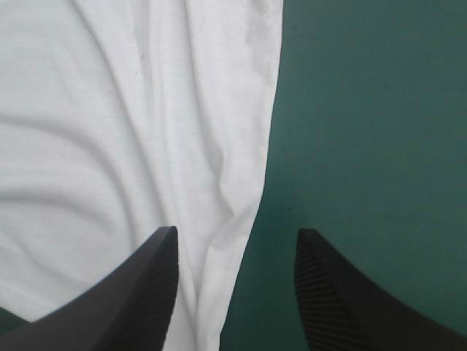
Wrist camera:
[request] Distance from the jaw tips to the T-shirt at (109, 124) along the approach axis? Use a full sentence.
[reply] Only counting the approach direction, the T-shirt at (109, 124) is forward of the fingertip plane by 202 millimetres.
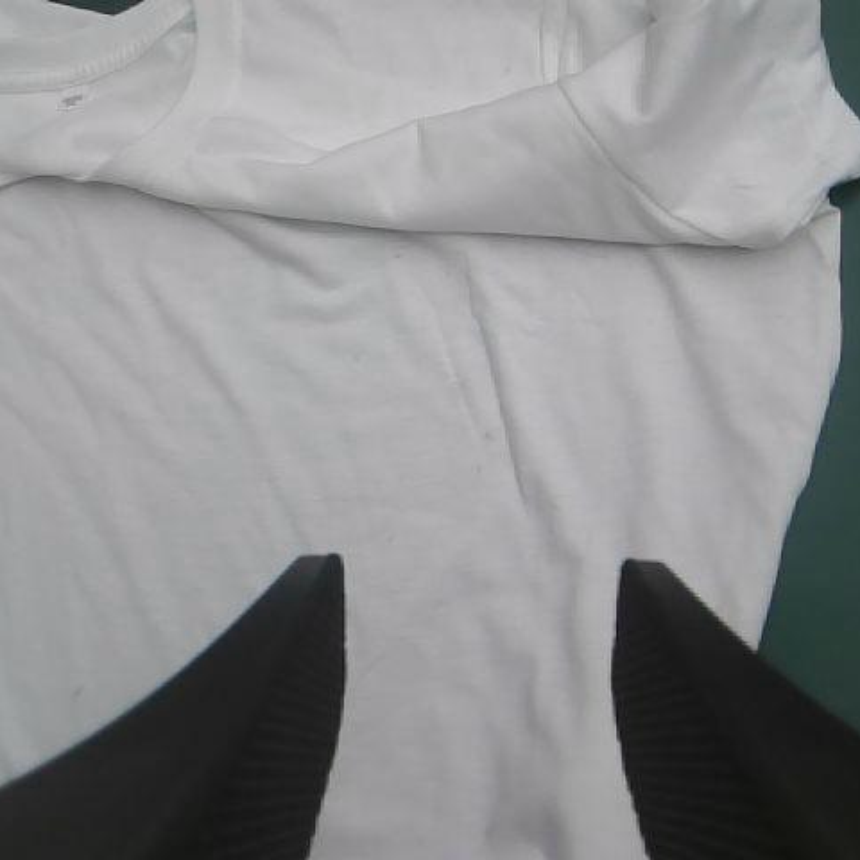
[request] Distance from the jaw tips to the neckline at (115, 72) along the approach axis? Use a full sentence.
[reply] Only counting the approach direction, the neckline at (115, 72) is forward of the fingertip plane by 388 millimetres.
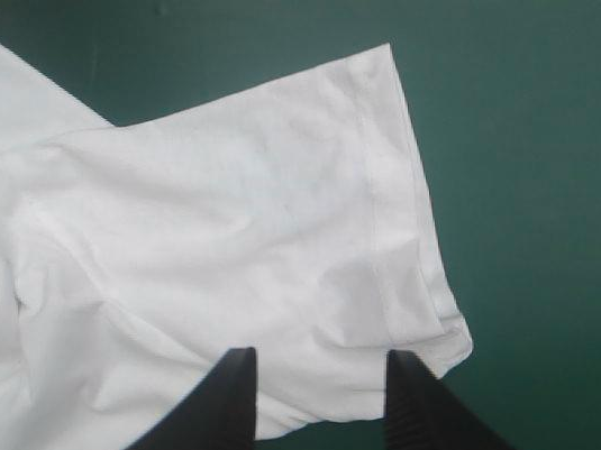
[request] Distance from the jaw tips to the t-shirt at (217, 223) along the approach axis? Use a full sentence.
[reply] Only counting the approach direction, the t-shirt at (217, 223) is forward of the fingertip plane by 153 millimetres.
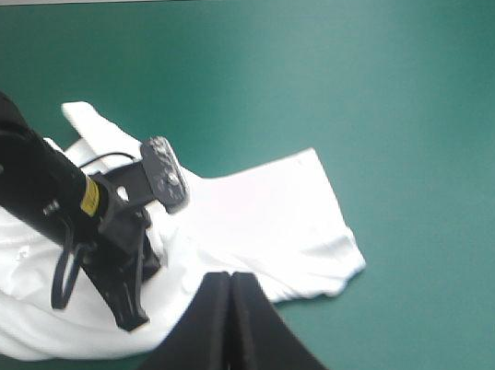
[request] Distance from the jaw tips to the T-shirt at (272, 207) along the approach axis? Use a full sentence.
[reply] Only counting the approach direction, the T-shirt at (272, 207) is forward of the fingertip plane by 367 millimetres.
